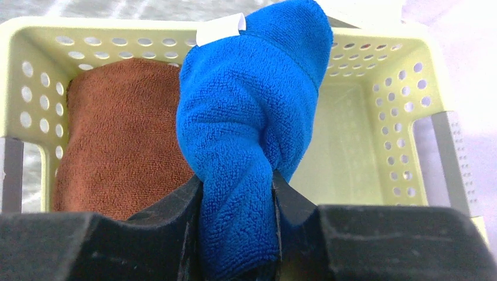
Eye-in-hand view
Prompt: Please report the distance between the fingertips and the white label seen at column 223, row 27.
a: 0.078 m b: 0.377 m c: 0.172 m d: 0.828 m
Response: a

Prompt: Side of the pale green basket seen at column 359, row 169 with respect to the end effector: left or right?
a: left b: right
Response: b

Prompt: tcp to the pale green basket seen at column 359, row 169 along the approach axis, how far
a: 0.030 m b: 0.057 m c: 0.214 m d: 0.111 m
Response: b

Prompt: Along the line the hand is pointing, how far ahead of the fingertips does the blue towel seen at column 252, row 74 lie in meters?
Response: 0.015 m.

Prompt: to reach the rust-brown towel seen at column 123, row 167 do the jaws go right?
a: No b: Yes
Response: a

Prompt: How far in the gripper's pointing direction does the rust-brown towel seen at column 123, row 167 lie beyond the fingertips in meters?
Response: 0.010 m.

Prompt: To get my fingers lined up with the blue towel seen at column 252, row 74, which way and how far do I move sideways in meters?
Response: Right by 0.006 m.

